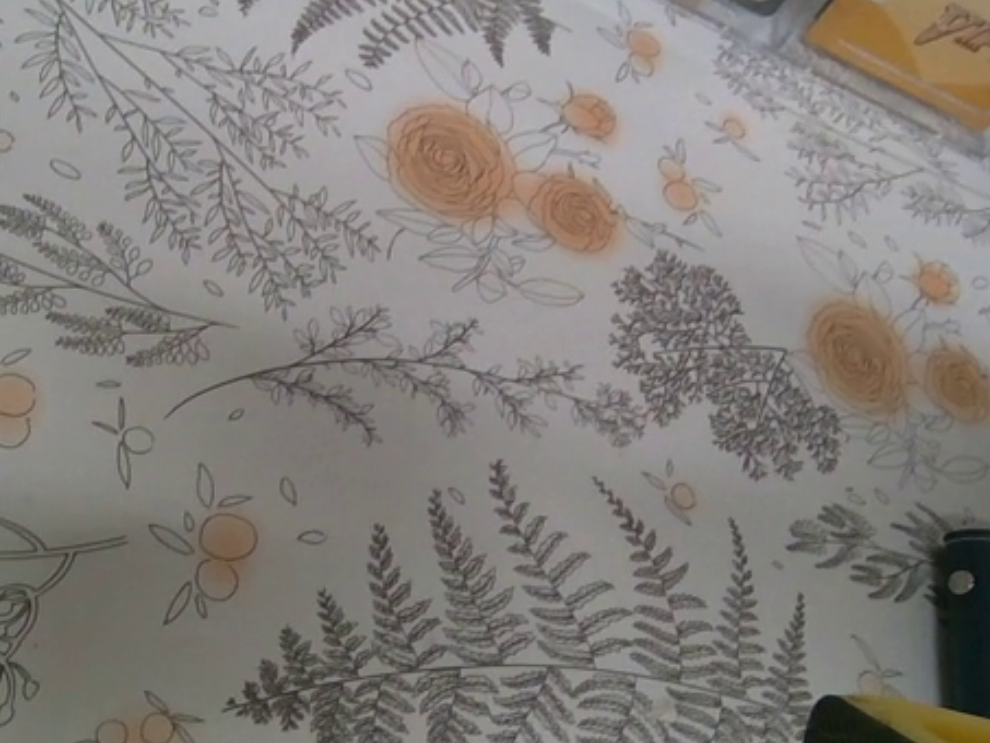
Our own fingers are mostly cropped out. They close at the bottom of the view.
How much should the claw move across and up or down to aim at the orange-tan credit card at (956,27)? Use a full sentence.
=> To line the gripper up with the orange-tan credit card at (956,27), it should move 0.207 metres to the right and 0.070 metres up.
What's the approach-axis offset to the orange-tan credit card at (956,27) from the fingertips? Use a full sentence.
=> Counting only the direction the gripper points, the orange-tan credit card at (956,27) is ahead of the jaw tips by 0.267 metres.
